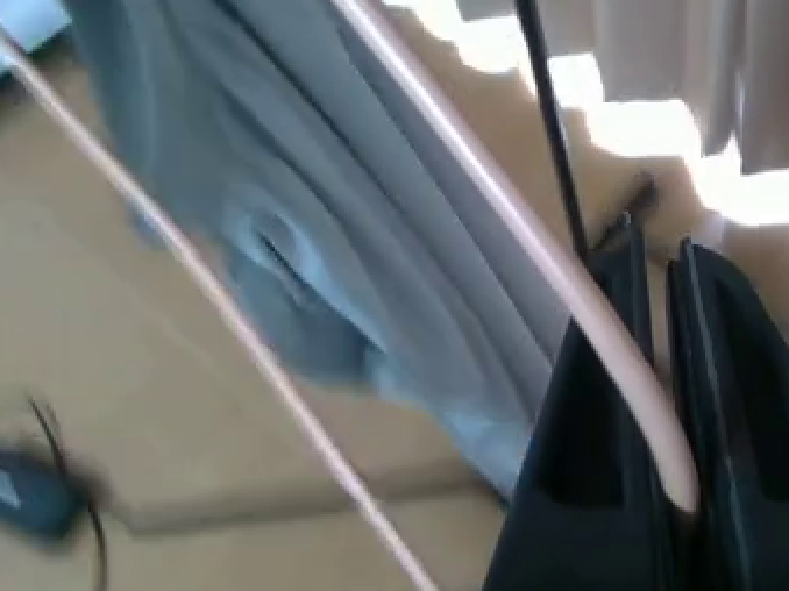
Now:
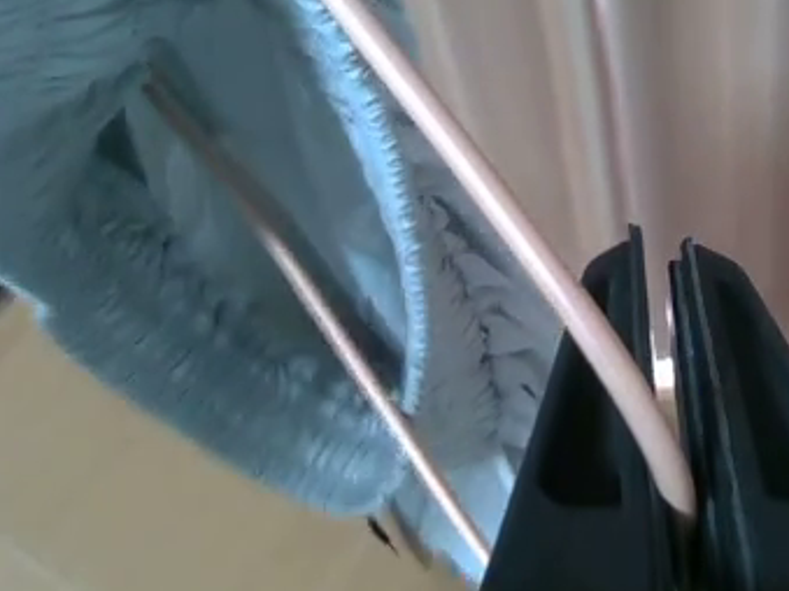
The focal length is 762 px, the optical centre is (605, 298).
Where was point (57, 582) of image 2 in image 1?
[143, 320]
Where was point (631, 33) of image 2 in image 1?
out of view
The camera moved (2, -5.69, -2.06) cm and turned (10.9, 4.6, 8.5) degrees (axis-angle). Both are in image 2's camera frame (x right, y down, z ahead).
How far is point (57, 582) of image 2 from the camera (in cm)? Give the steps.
Match in image 1: (143, 320)
Lens distortion: too large to triangulate
Depth by eye ~ 116.9 cm
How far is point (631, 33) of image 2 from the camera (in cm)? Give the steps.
Match in image 1: out of view, so can't triangulate
Depth by eye ~ 74.3 cm
